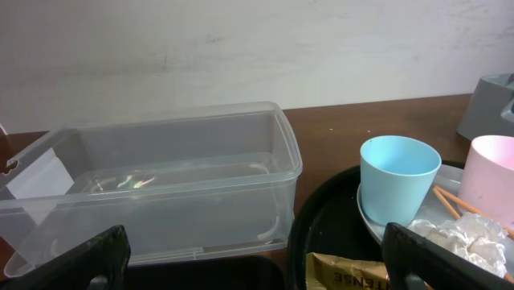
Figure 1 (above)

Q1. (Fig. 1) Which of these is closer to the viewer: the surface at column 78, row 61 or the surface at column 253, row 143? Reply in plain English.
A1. Comparing how far the surface at column 78, row 61 and the surface at column 253, row 143 are from the camera, the nearer is the surface at column 253, row 143.

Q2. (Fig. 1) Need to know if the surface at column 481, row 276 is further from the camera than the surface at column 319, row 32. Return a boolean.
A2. False

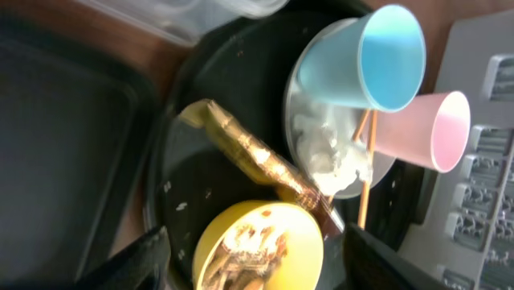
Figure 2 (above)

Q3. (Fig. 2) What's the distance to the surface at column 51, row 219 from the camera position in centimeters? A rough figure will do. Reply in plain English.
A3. The camera sees the surface at column 51, row 219 at a depth of 17 centimeters.

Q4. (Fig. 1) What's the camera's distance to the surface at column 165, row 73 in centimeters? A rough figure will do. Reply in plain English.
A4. The surface at column 165, row 73 appears at a camera distance of 57 centimeters.

